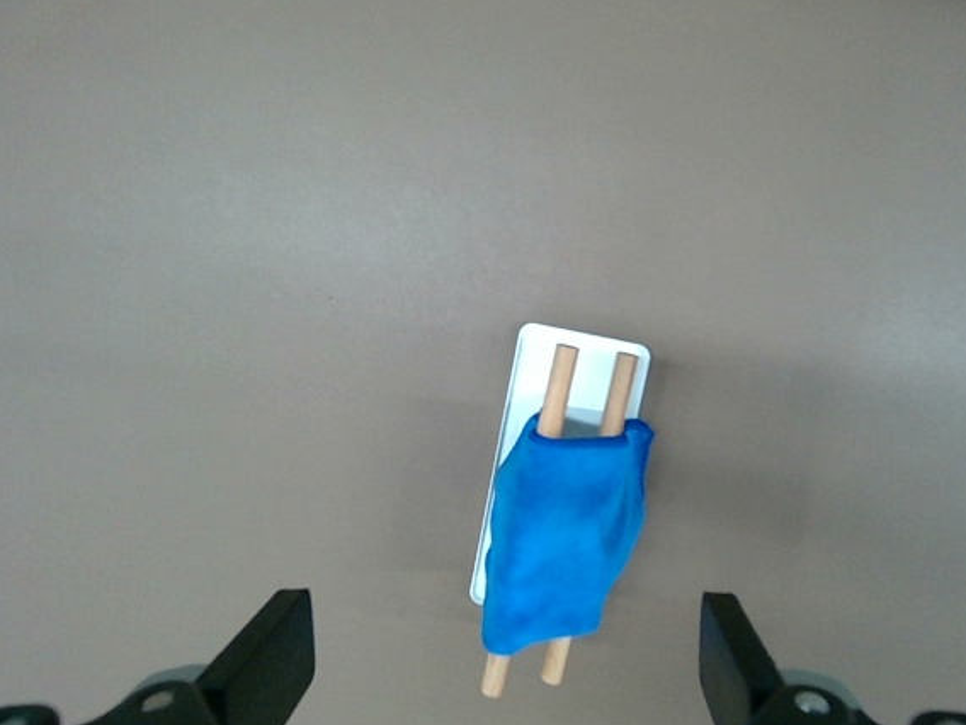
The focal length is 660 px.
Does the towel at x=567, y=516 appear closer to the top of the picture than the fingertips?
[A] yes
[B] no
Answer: [A]
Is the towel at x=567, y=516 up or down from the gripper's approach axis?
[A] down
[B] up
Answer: [A]
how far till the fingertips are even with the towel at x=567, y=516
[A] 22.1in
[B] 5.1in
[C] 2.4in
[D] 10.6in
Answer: [D]
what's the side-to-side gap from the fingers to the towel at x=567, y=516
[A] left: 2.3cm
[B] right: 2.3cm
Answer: [B]
